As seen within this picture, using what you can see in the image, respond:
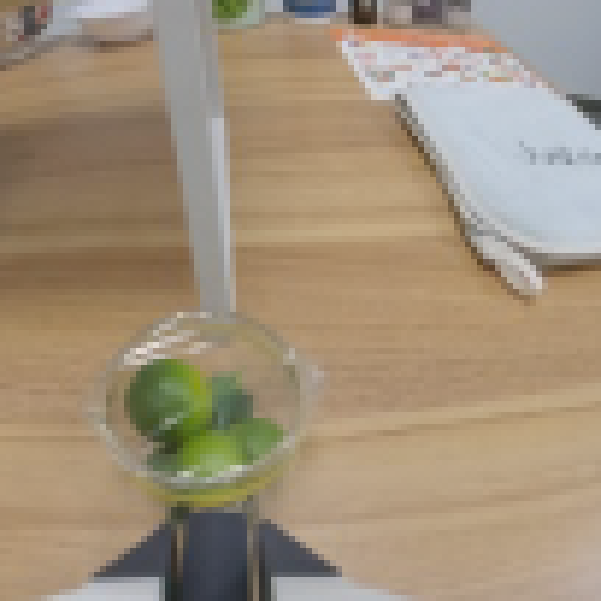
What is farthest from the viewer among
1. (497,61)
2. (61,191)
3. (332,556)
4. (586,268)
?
(497,61)

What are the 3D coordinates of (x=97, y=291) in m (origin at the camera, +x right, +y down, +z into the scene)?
(-0.098, -0.004, 0.238)

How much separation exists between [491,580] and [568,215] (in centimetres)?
19.9

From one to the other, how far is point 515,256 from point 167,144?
9.26 inches

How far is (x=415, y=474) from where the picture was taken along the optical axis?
0.596 feet

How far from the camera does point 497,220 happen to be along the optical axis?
0.253m

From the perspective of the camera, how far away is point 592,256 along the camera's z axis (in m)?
0.251

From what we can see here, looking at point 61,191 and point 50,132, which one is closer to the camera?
point 61,191

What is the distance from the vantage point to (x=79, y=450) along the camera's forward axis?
0.180m

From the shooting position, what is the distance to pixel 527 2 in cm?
178.9

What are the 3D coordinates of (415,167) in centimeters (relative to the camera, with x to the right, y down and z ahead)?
(7.7, -8.4, 32.1)

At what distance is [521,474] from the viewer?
18.1 centimetres

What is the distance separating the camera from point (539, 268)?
0.258 m

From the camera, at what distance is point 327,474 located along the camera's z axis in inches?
7.11

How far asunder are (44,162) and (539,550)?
0.368 metres

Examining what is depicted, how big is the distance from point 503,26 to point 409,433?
224.7cm

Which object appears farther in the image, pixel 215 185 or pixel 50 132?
pixel 50 132

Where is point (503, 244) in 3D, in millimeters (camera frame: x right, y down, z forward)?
(106, -27, 249)

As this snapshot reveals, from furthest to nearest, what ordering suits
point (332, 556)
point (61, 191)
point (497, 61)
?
point (497, 61) > point (61, 191) > point (332, 556)

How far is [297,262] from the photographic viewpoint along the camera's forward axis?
257 millimetres

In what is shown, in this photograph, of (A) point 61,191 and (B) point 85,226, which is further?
(A) point 61,191

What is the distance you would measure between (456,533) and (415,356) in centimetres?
7.9

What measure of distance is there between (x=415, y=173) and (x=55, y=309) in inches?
8.94
